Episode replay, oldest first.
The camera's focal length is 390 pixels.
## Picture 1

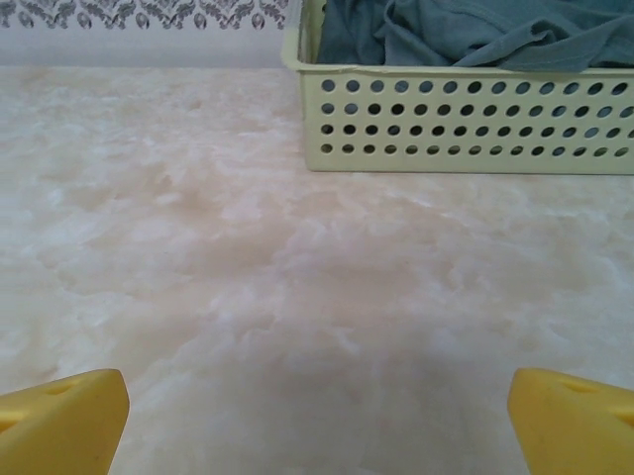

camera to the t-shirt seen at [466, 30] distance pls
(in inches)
9.0 inches.

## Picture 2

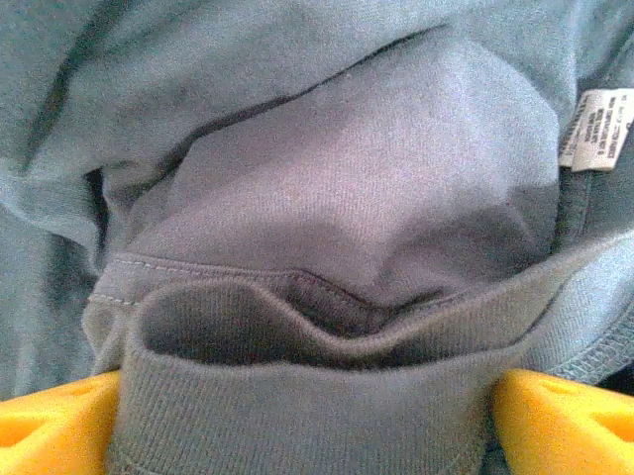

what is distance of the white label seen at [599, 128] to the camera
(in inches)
4.4 inches.

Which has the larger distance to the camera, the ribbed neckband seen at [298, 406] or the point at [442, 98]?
The point at [442, 98].

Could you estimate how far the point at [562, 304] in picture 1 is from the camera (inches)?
8.3 inches.

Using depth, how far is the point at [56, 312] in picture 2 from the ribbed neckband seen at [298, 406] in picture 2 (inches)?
5.0 inches.

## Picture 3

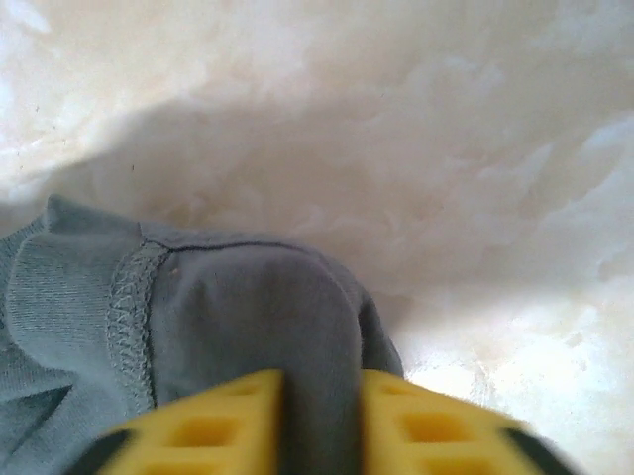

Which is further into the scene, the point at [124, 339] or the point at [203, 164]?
The point at [203, 164].

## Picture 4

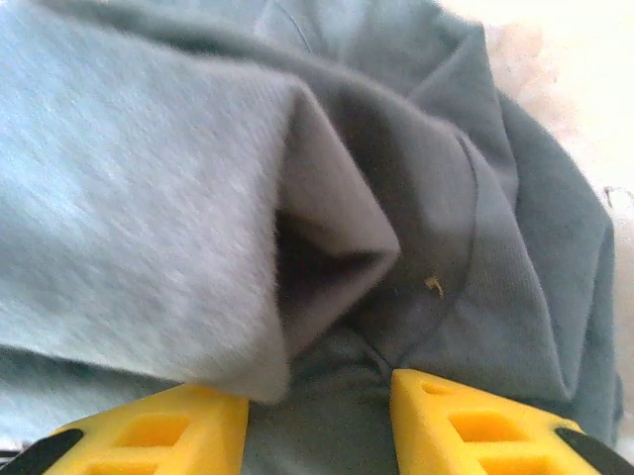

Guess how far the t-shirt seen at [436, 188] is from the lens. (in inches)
4.0 inches.

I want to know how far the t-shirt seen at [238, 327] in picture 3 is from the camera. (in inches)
3.9 inches.

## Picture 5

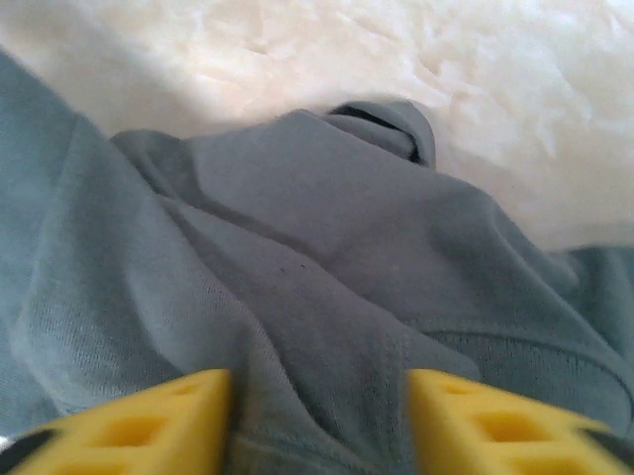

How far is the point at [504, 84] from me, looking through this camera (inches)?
7.6 inches.

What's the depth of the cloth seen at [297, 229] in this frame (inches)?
5.6 inches.

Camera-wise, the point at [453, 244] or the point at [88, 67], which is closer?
The point at [453, 244].

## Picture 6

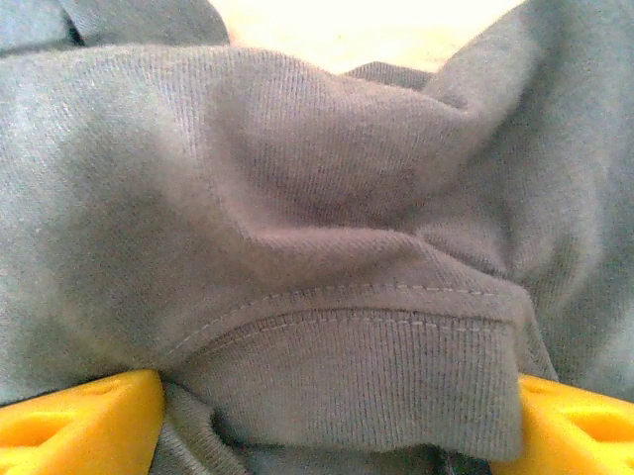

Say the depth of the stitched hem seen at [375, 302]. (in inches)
2.9 inches.

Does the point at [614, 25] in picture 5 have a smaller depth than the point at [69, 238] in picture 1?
Yes.

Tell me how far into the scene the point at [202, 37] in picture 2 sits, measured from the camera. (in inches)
3.9 inches.

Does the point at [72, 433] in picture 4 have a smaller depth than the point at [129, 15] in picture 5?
Yes.

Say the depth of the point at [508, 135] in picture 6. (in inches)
3.7 inches.

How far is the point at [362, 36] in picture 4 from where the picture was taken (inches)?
6.8 inches.

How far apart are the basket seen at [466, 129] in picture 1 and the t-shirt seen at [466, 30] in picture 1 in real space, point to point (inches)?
2.4 inches.

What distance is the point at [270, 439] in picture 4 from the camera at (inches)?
3.8 inches.

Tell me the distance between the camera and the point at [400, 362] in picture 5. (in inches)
4.4 inches.

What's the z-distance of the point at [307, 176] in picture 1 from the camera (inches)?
11.3 inches.

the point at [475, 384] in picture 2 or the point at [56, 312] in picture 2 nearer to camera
The point at [475, 384] in picture 2.

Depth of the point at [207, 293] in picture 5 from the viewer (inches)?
4.5 inches.

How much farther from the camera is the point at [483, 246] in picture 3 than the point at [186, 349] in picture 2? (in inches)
1.3 inches.

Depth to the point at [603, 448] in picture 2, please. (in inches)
2.4 inches.

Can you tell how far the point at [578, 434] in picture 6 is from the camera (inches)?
2.4 inches.

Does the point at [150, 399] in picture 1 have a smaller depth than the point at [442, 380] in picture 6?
No.

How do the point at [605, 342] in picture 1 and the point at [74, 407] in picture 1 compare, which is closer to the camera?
The point at [74, 407] in picture 1.

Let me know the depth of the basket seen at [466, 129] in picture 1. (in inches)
10.3 inches.

